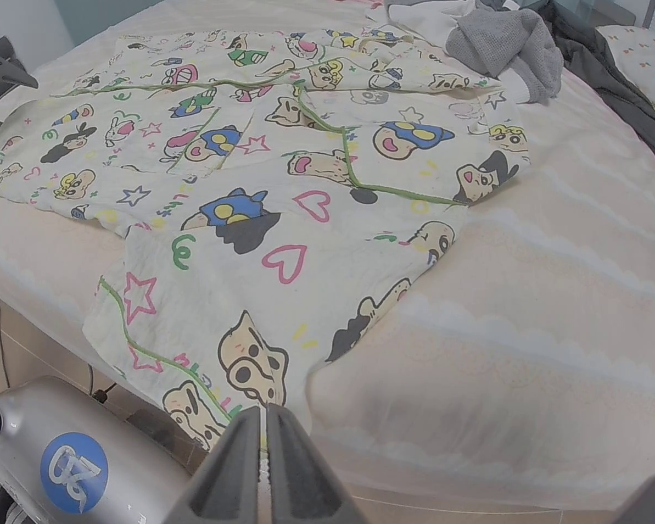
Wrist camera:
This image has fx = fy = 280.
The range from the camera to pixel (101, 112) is 237 millimeters.
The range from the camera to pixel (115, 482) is 195 millimeters.
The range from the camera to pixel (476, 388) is 135 millimeters.
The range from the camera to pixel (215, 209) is 161 millimeters.
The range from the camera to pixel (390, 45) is 335 millimeters.
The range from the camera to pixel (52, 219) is 161 millimeters.
